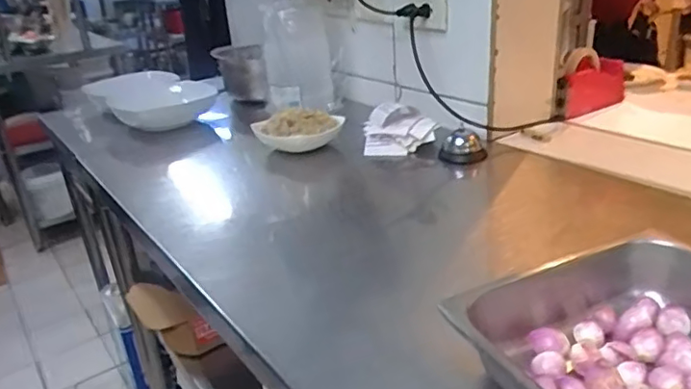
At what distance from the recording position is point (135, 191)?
4.044 ft

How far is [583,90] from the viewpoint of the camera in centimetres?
125.4

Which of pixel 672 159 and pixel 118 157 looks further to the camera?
pixel 118 157

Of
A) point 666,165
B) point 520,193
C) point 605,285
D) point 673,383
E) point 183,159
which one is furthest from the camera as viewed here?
point 183,159

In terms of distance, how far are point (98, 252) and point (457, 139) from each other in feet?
3.732

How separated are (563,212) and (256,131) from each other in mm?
591

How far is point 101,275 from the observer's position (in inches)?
67.49

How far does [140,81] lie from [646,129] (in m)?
1.270

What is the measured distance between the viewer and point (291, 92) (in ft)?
4.174

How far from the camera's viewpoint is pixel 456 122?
3.421ft

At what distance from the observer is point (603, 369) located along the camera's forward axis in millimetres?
466

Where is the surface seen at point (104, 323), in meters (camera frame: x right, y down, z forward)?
(-0.914, 0.487, 2.188)

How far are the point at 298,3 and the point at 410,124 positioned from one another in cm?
40.9

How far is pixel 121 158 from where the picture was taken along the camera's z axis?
1196mm

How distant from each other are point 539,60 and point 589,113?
0.750ft

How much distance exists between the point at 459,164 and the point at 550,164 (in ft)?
0.496

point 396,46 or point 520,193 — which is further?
point 396,46

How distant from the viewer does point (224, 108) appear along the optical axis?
1.606 meters

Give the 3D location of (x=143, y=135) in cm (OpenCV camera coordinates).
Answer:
(-45.8, -13.4, 131.2)

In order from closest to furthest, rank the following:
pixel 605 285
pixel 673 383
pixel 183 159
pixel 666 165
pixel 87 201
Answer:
pixel 673 383 < pixel 605 285 < pixel 666 165 < pixel 183 159 < pixel 87 201

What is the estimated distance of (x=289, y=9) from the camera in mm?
1252

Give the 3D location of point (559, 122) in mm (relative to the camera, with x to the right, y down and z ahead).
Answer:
(418, -140, 1127)

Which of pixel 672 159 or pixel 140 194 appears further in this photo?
pixel 140 194
